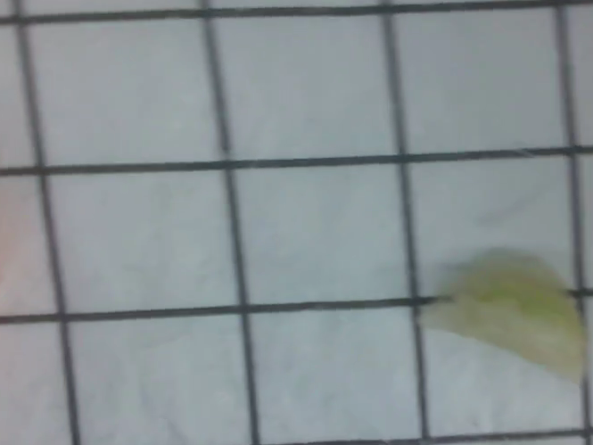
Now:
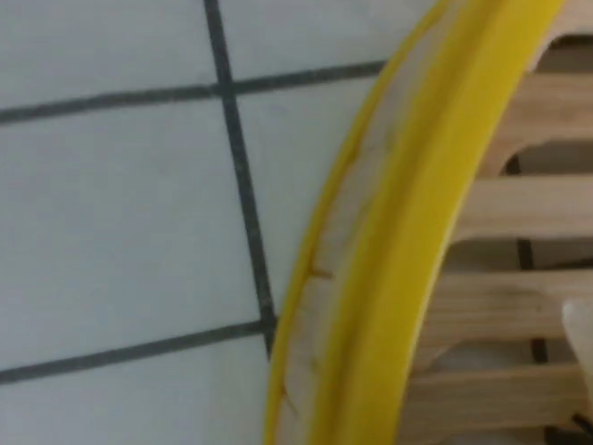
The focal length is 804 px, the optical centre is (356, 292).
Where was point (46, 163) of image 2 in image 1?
out of view
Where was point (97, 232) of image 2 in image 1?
out of view
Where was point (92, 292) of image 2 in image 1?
out of view
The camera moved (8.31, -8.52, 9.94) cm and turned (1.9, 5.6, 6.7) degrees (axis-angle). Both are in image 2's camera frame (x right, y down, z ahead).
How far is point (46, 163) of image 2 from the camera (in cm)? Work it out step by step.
Same point in image 1: out of view, so can't triangulate
Depth ≈ 13.6 cm
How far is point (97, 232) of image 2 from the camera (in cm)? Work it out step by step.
Same point in image 1: out of view, so can't triangulate
Depth ≈ 13.8 cm
